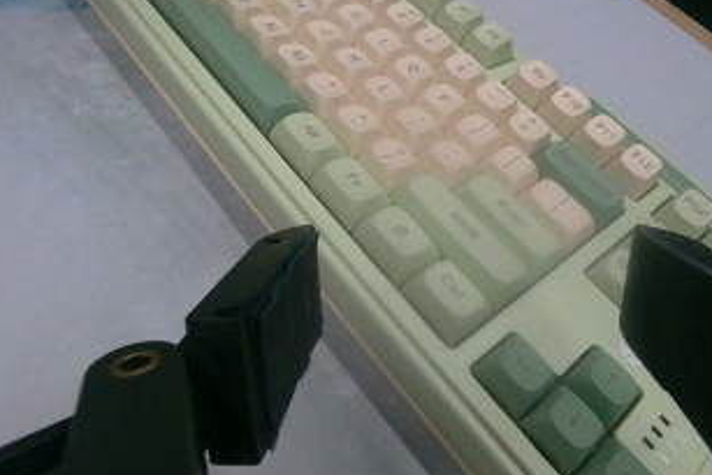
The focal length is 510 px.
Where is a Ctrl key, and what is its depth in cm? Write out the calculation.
Position in the image: (448, 302)
Edge pixels: (422, 272), (472, 327)
Size in pixels = √((472 − 422)² + (327 − 272)²) = 74 px
Real size ≈ 2.1 cm
Distance from the camera = focal length × real size ÷ size in pixels = 510 × 2.1 ÷ 74 = 14.5 cm
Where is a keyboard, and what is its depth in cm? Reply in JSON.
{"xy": [407, 137], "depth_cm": 18.0}
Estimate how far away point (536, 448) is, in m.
0.133
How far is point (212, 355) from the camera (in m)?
0.067
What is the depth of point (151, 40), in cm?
18.4
